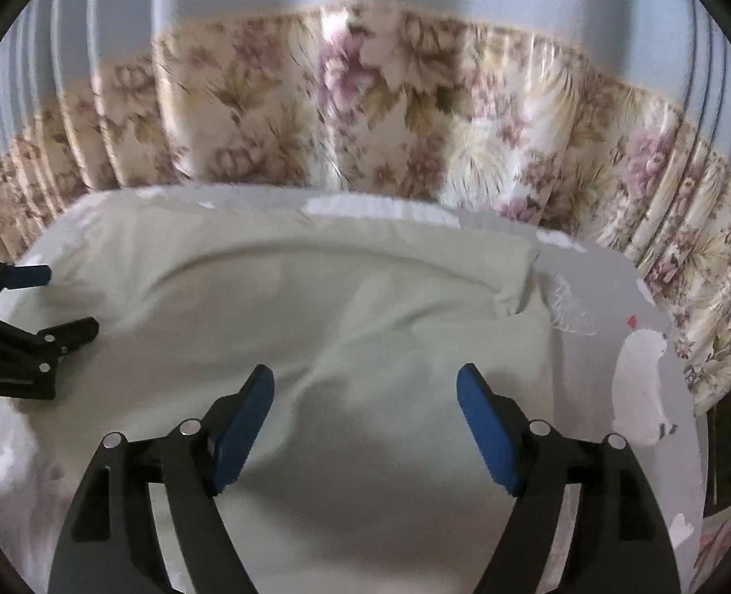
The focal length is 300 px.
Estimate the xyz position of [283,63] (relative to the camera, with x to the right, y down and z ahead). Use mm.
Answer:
(-123, -351, 330)

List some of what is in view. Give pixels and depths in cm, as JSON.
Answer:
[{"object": "floral curtain", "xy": [363, 129], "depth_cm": 34.8}]

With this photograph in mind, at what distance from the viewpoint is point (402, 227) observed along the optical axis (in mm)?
198

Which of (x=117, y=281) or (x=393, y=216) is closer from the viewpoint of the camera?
(x=117, y=281)

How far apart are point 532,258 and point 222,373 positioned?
218mm

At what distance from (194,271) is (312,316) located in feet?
0.274

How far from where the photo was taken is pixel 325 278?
0.567ft

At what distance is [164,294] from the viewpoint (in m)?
0.158

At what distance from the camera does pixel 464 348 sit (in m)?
0.167

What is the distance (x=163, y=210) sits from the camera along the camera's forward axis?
199 millimetres

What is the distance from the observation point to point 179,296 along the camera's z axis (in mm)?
158

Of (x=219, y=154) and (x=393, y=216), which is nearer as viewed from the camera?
(x=393, y=216)

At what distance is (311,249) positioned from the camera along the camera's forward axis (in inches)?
7.08

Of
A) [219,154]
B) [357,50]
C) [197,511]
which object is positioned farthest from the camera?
[219,154]

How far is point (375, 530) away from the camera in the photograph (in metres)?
0.104

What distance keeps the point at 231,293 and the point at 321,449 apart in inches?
3.96

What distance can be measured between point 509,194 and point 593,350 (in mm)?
255

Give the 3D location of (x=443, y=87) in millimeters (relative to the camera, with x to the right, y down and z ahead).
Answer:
(114, -304, 340)
